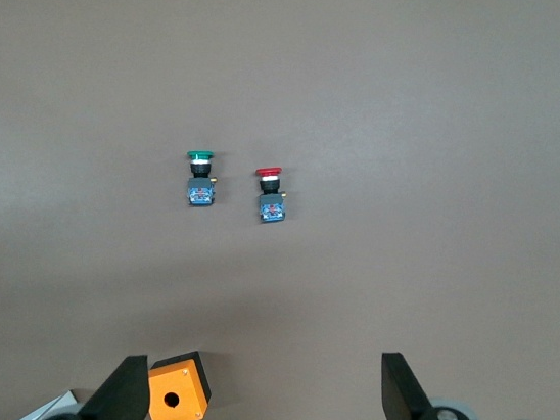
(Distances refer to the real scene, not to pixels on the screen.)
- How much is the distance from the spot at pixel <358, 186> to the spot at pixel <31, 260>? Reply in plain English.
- The spot at pixel <31, 260> lies at a distance from the spot at pixel <358, 186> of about 51.7 centimetres.
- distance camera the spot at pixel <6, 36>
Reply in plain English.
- The range from the camera to the spot at pixel <6, 36> is 60.2 centimetres.
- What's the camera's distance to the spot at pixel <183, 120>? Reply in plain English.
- The z-distance from the camera to the spot at pixel <183, 120> is 60.0 centimetres.
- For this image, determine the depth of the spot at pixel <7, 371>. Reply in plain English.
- The photo places the spot at pixel <7, 371> at a depth of 62.8 centimetres.
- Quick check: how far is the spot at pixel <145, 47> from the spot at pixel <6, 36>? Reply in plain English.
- The spot at pixel <145, 47> and the spot at pixel <6, 36> are 20.8 centimetres apart.
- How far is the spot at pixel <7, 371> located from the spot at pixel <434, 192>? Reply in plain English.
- The spot at pixel <434, 192> lies at a distance from the spot at pixel <7, 371> of about 72.4 centimetres.
